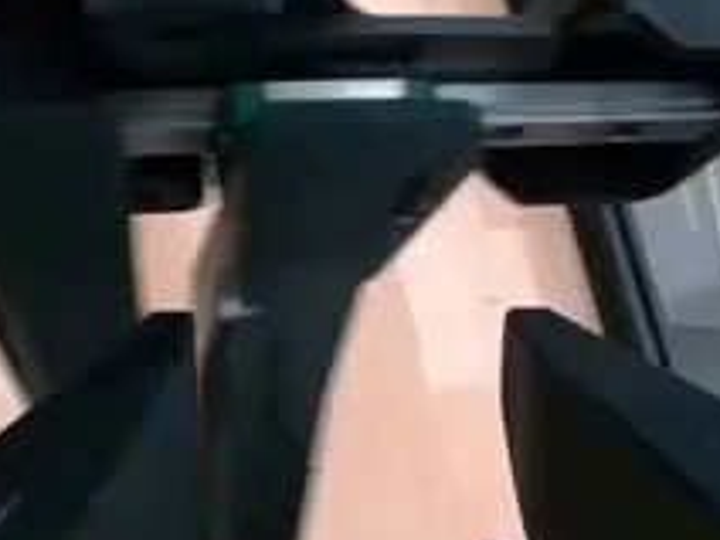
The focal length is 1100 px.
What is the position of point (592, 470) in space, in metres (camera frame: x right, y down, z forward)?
(0.018, 0.015, 0.089)

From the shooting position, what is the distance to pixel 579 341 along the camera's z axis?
9.9 centimetres

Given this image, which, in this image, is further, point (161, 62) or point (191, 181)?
point (191, 181)

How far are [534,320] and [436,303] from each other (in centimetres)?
36.2

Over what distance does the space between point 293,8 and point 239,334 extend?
4.4 cm

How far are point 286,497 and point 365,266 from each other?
29mm

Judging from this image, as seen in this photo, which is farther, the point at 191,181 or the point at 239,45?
the point at 191,181

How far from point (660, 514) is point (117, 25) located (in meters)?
0.086

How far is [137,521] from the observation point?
7.6cm

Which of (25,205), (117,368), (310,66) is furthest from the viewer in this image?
(310,66)

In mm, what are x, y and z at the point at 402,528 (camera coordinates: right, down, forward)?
(14, 96, 427)

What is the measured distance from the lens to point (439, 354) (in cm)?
46.0

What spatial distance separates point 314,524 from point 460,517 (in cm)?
6.4

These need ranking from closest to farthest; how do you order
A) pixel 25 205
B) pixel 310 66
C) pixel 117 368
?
pixel 117 368 < pixel 25 205 < pixel 310 66

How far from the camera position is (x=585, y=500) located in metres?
0.090

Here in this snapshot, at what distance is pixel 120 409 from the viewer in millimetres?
81

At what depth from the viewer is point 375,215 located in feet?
0.450

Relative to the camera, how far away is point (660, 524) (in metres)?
0.079

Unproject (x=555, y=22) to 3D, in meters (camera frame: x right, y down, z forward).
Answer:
(0.027, -0.035, 0.158)

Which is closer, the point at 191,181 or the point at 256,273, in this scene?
the point at 256,273

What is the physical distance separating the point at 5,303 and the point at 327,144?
43 millimetres

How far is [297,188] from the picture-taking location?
0.133 m

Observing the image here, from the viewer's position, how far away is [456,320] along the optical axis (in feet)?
1.541
